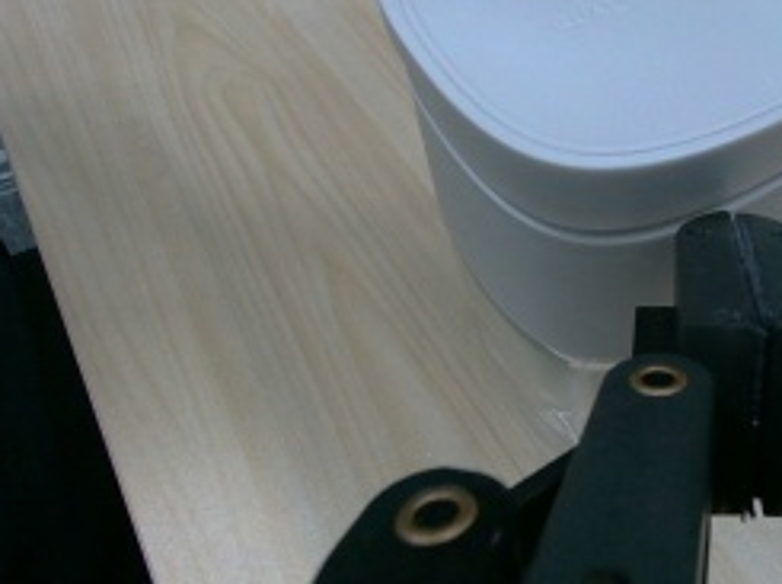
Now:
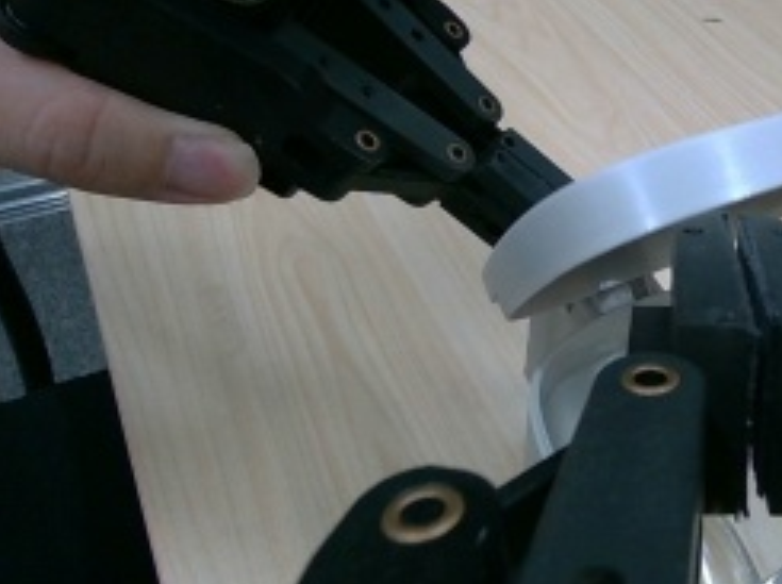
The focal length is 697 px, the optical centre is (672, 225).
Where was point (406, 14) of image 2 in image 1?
moved
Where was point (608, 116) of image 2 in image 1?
out of view
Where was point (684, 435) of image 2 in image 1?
on the gripper
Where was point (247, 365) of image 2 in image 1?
[173, 187]
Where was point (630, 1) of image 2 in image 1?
out of view
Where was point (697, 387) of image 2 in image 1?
on the gripper
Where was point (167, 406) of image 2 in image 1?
[87, 231]
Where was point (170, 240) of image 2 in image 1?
[84, 81]
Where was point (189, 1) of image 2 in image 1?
out of view
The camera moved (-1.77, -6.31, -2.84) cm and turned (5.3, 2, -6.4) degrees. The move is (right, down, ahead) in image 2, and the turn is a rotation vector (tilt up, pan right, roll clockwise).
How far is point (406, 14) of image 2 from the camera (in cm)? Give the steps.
Match in image 1: it moved, so can't triangulate
Depth ≈ 16.8 cm
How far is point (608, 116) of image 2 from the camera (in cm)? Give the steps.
Match in image 1: out of view, so can't triangulate
Depth ≈ 39.9 cm
